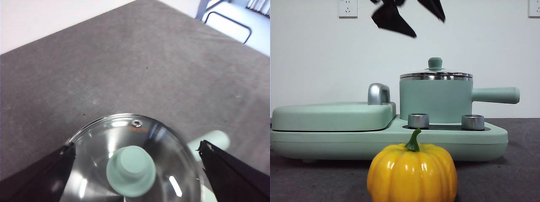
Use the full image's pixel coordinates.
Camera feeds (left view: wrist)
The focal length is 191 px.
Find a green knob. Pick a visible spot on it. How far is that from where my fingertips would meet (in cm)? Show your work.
Where the fingertips would meet: pixel (139, 147), depth: about 12.3 cm
Green knob: pixel (130, 170), depth: about 17.2 cm
Forward = object depth - fingertip depth = 17.2 - 12.3 = 4.9 cm
Right of the fingertips: about -0.8 cm
Down from the fingertips: about 3.3 cm
Total distance = sqrt(forward^2 + right^2 + down^2) = sqrt(4.9^2 + (-0.8)^2 + 3.3^2) = 6.0 cm
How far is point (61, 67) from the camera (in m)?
0.498
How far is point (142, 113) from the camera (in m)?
0.442
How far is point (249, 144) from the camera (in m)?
0.426
